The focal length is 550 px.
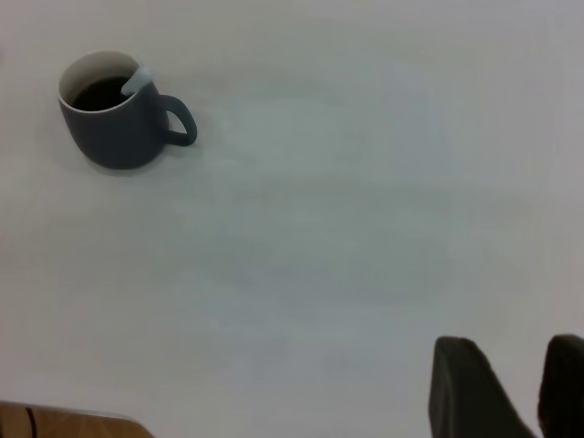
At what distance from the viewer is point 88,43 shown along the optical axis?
68.3 centimetres

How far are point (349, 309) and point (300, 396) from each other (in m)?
0.090

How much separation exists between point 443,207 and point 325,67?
0.741ft

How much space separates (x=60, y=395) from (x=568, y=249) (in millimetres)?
480

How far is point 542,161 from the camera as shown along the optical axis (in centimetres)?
58.6

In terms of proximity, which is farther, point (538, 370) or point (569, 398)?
point (538, 370)

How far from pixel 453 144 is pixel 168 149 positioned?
308 millimetres

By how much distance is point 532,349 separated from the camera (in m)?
0.487

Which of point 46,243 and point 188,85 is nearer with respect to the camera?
point 46,243

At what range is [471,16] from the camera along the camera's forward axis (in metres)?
0.696

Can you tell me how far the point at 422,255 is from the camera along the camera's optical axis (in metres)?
0.534

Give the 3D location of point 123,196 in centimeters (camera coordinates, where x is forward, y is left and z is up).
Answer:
(57.3, 16.8, 2.8)

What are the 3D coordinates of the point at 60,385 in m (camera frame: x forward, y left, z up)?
(0.479, 0.193, -0.138)

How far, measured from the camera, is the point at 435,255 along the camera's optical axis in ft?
1.751

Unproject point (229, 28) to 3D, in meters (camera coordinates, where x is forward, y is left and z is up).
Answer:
(0.693, 0.071, 0.242)

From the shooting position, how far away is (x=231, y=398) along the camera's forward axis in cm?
47.0

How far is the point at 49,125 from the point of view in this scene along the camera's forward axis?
2.034 feet

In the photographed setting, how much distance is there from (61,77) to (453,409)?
0.531 meters

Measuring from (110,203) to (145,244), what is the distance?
62 millimetres

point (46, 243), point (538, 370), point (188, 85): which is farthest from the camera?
point (188, 85)

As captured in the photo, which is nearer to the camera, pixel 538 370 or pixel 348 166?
pixel 538 370

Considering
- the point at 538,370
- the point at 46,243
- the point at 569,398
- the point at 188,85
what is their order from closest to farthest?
the point at 569,398 → the point at 538,370 → the point at 46,243 → the point at 188,85

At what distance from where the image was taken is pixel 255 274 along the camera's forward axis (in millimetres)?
526
